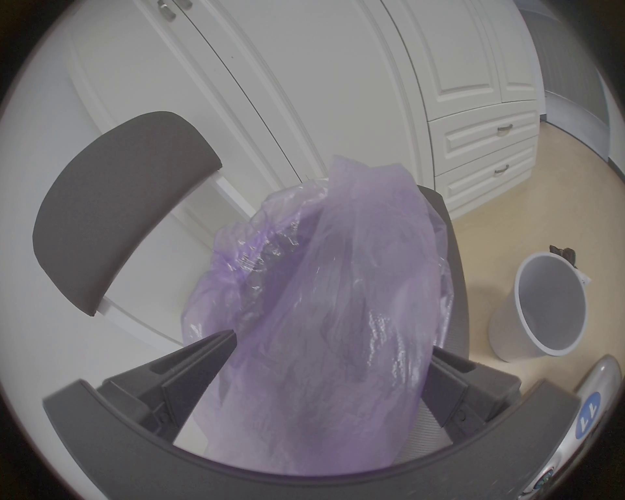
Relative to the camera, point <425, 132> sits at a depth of 35.8 centimeters.
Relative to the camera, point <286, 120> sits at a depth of 32.7 centimeters.
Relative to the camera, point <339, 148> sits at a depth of 38.8 centimeters.
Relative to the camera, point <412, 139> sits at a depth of 37.2 centimeters.
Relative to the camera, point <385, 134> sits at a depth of 36.4 centimeters.
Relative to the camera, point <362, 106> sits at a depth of 31.6 centimeters.
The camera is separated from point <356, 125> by 34.7 centimeters.
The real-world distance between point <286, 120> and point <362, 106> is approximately 18.5 centimeters.
